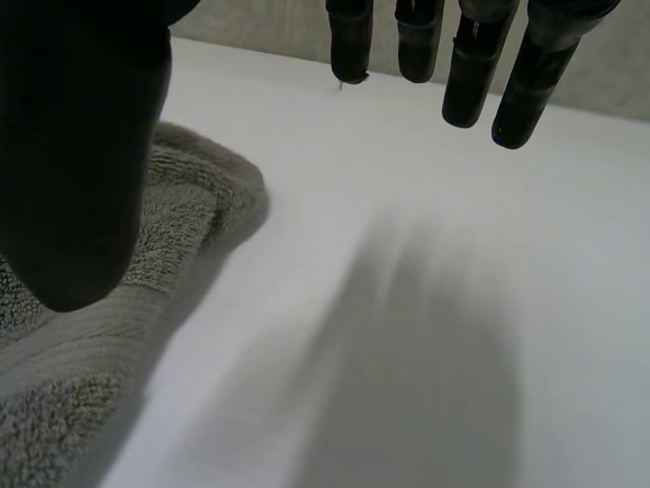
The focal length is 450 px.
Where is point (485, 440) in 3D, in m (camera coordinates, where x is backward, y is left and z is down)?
(-0.239, -0.087, 0.106)

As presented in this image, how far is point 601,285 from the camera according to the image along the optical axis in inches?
12.91

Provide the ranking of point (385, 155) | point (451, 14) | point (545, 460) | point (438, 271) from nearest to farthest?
point (545, 460), point (438, 271), point (385, 155), point (451, 14)

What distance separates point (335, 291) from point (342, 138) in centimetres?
20.9

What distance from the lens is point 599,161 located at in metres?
0.479

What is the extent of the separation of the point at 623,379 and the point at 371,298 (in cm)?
16.2

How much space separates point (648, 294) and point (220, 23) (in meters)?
0.692

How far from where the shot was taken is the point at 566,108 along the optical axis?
1.970ft

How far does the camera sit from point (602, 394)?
10.23 inches

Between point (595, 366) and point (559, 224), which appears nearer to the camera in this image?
point (595, 366)

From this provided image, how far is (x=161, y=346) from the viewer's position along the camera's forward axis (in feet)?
0.872

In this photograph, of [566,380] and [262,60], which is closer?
[566,380]

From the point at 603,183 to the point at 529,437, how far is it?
31.0 cm

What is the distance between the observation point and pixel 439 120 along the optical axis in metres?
0.526

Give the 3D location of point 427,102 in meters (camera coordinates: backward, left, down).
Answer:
(-0.568, -0.133, -0.183)

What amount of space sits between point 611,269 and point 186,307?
31.9cm

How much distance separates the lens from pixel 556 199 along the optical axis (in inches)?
16.20

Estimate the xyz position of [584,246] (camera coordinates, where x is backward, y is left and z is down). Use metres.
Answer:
(-0.361, -0.214, 0.002)

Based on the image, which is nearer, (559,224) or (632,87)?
(559,224)

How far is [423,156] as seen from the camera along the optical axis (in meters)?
0.453

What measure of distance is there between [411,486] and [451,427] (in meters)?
0.039

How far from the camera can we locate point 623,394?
10.24 inches

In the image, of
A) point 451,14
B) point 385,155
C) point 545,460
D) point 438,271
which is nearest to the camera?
point 545,460
